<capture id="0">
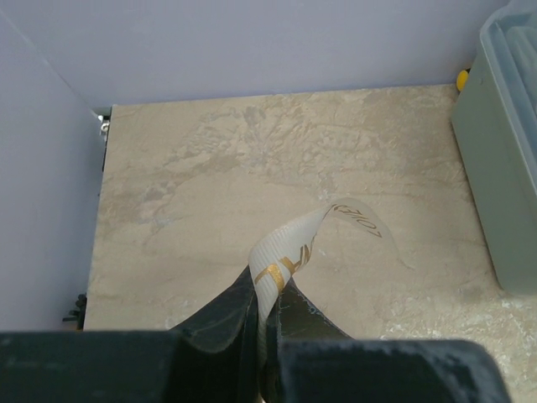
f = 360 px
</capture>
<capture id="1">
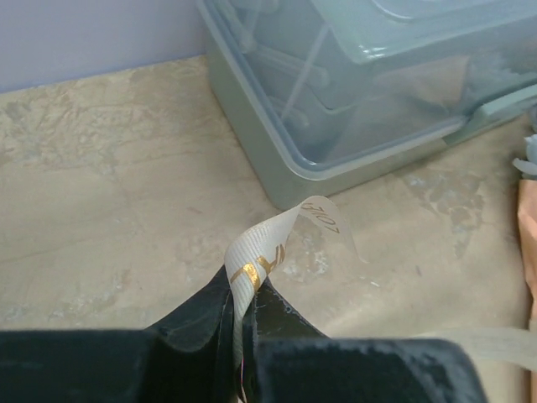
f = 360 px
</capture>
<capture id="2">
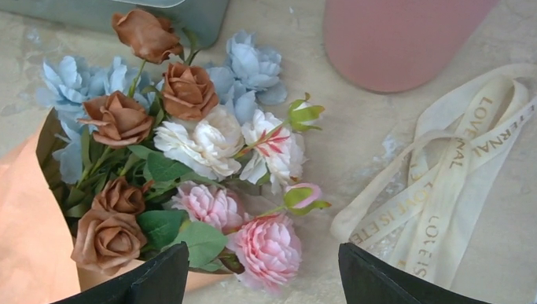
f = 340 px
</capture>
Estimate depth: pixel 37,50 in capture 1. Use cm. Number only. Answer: 34.5
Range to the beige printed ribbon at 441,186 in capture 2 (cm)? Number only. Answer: 31.0
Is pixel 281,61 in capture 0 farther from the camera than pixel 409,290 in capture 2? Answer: yes
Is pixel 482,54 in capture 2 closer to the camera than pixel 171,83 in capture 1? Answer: yes
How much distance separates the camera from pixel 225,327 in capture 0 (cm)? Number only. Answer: 7.7
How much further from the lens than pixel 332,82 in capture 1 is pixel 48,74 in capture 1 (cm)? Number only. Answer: 15.8
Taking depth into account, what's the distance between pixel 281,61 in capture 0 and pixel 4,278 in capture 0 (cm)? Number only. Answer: 28.8
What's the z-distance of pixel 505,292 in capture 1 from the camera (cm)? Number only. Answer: 39.1
